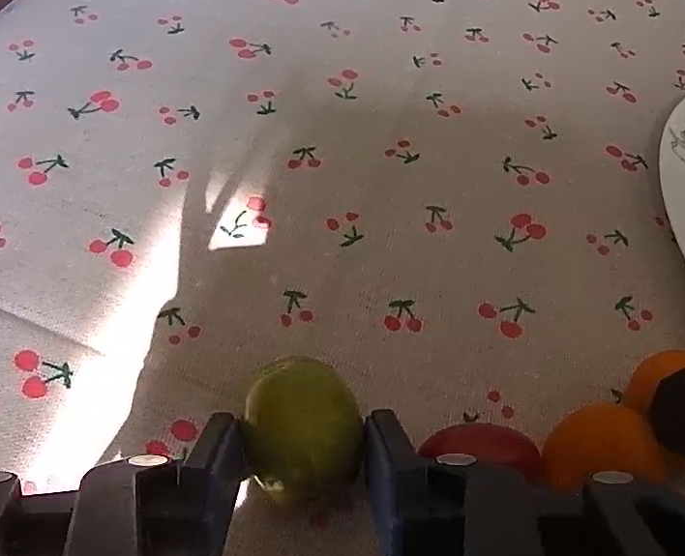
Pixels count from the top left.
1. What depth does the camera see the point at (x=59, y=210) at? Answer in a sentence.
The point at (x=59, y=210) sits 0.212 meters from the camera.
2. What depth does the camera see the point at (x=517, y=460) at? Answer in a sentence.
The point at (x=517, y=460) sits 0.162 meters from the camera.
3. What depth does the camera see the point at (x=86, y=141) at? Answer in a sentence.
The point at (x=86, y=141) sits 0.232 meters from the camera.
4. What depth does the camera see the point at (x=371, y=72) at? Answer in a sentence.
The point at (x=371, y=72) sits 0.277 meters from the camera.
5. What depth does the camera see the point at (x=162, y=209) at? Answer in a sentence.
The point at (x=162, y=209) sits 0.219 meters from the camera.
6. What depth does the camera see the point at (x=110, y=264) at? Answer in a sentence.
The point at (x=110, y=264) sits 0.203 meters from the camera.
